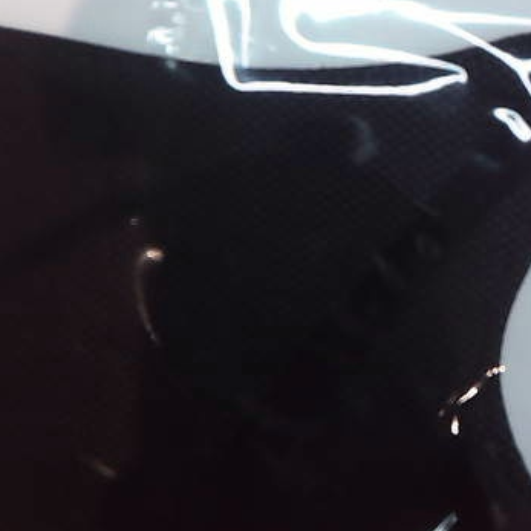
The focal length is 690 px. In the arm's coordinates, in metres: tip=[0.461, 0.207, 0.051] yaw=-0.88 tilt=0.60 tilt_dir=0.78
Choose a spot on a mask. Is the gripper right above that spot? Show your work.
Mask: at (213, 343)
Where the gripper would land: (189, 464)
Gap right in the image ≈ 0.004 m
Gap up in the image ≈ 0.017 m
Image right, in the arm's axes = (cos(yaw), sin(yaw)) = (cos(-0.88), sin(-0.88)) = (0.637, -0.771)
Image up, in the arm's axes = (-sin(yaw), cos(yaw)) = (0.771, 0.637)
Move = gap right × image right + gap up × image up = 0.004 × (0.637, -0.771) + 0.017 × (0.771, 0.637) = (0.016, 0.008) m
Goal = tip + move = (0.461, 0.207) + (0.016, 0.008) = (0.477, 0.215) m
Length of the move = √(0.016² + 0.008²) = 0.018 m
Lined up (within 0.02 m)? 0.018 < 0.02, so yes
